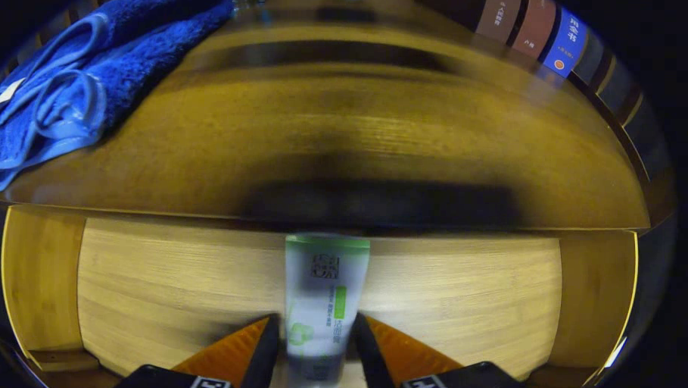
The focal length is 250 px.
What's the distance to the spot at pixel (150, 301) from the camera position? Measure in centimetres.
About 12.7 cm
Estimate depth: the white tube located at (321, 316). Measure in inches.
About 4.5 in
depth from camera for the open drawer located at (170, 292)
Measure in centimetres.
About 13.2 cm
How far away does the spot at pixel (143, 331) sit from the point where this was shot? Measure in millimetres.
About 116 mm
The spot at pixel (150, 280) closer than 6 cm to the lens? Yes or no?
No
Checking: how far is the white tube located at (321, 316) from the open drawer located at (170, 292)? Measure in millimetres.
About 114 mm
